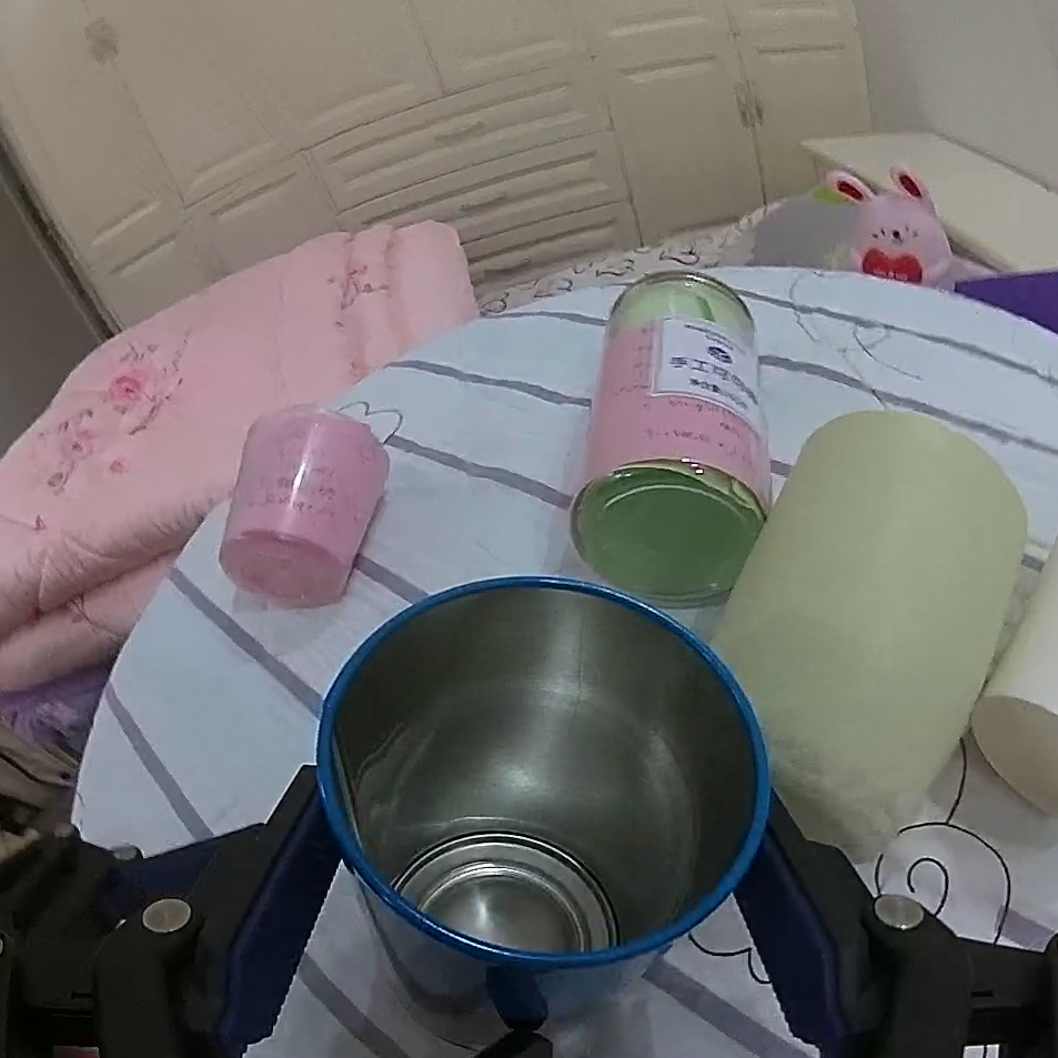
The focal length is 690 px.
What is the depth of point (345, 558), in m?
0.271
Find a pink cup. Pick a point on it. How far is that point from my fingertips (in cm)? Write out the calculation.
Where the fingertips would meet: pixel (533, 796), depth: about 12.9 cm
Pink cup: pixel (314, 469), depth: about 26.6 cm
Ahead = object depth - fingertip depth = 26.6 - 12.9 = 13.7 cm
Right of the fingertips: about -8.8 cm
Down from the fingertips: about -9.3 cm
Distance = sqrt(ahead^2 + right^2 + down^2) = sqrt(13.7^2 + (-8.8)^2 + (-9.3)^2) = 18.8 cm
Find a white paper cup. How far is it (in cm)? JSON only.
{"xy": [1048, 699], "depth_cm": 12.5}
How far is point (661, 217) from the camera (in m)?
1.696
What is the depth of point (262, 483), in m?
0.264
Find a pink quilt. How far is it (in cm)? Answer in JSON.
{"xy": [61, 544], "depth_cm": 74.5}
